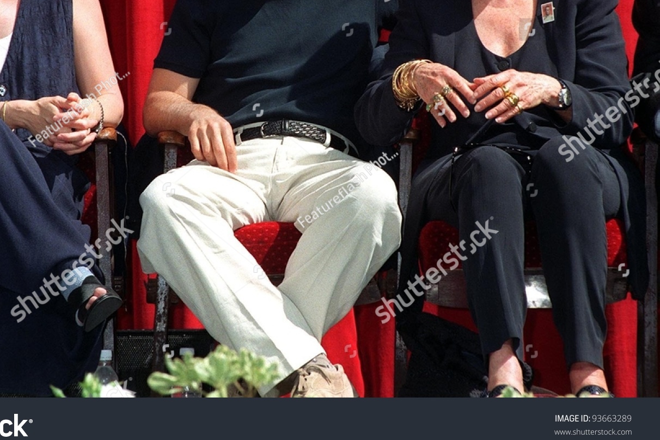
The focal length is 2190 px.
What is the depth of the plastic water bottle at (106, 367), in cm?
519.9
